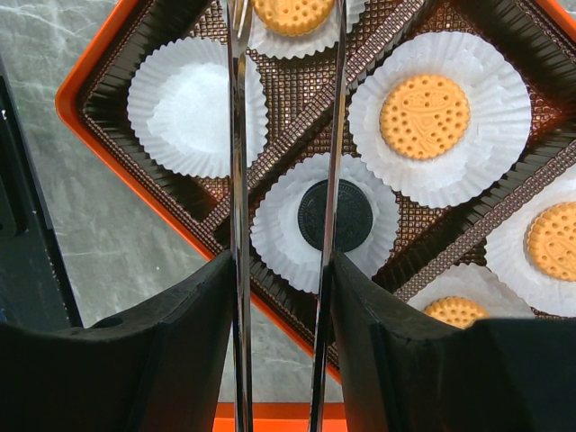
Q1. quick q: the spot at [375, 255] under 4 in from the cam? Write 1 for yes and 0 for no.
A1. 0

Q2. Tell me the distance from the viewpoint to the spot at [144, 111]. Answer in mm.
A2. The depth is 224 mm.

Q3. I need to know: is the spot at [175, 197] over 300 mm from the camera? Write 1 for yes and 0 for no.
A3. 0

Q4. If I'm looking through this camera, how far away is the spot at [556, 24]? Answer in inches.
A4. 6 in.

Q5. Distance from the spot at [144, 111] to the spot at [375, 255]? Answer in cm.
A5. Around 17 cm, point to point.

